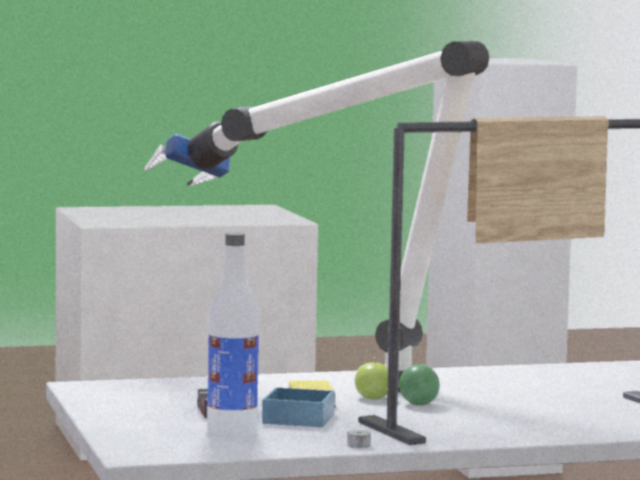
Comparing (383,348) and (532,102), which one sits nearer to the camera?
(383,348)

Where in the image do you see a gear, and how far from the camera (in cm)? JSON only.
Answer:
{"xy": [359, 439], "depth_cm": 284.9}

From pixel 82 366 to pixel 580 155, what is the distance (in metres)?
2.87

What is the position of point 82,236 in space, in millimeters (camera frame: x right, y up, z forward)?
(-682, 10, 5589)

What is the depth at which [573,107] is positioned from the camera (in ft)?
18.04

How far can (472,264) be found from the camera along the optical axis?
5500 mm

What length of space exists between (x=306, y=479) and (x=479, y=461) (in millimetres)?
2690

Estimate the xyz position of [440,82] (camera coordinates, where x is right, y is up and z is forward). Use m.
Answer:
(0.355, 0.464, 5.734)

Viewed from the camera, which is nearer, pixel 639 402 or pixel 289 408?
pixel 289 408

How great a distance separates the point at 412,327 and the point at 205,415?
1.389 feet

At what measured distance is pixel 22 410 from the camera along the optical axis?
6.33 m

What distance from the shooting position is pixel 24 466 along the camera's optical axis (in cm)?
560.2

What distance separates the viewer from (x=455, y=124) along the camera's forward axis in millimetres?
2925

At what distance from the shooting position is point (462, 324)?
558.8 cm

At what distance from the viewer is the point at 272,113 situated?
10.743ft

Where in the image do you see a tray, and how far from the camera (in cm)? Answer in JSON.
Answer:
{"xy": [298, 407], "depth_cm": 298.4}

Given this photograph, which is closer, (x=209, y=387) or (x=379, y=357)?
(x=209, y=387)

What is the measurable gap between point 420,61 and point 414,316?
0.43 m

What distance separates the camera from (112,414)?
304.2 cm
